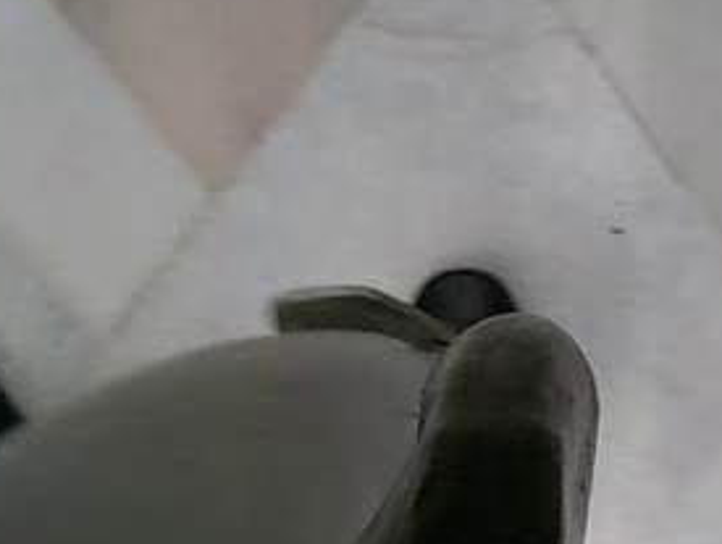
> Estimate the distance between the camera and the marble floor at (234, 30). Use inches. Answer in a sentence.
I'd estimate 25.0 inches.
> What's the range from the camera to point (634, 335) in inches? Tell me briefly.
Somewhere near 23.7 inches.
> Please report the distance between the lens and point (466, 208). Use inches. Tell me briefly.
Estimated at 24.2 inches.
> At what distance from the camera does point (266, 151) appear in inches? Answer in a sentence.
It's roughly 25.0 inches from the lens.
